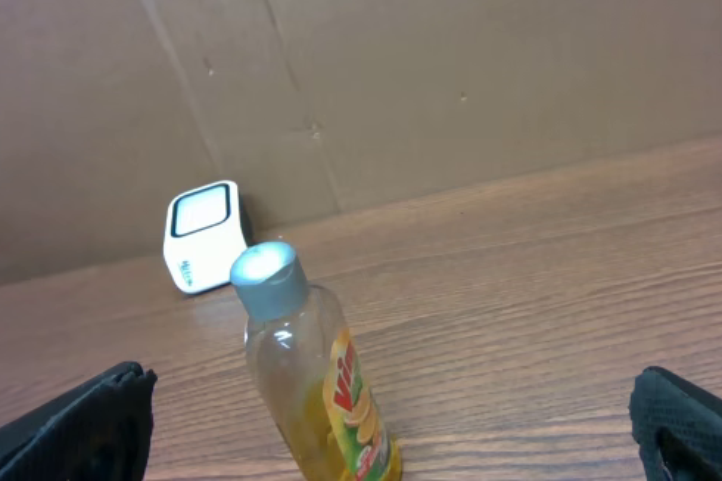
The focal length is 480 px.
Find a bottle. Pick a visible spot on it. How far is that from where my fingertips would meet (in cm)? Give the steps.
Where the fingertips would meet: at (403, 389), depth ≈ 9.5 cm
Bottle: at (301, 357), depth ≈ 21.9 cm
Ahead = object depth - fingertip depth = 21.9 - 9.5 = 12.4 cm
Right of the fingertips ≈ -4.7 cm
Down from the fingertips ≈ 3.1 cm
Total distance = √(ahead² + right² + down²) = √(12.4² + (-4.7)² + 3.1²) = 13.6 cm
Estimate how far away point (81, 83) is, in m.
0.605
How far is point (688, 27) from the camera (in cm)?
52.6
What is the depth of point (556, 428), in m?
0.283
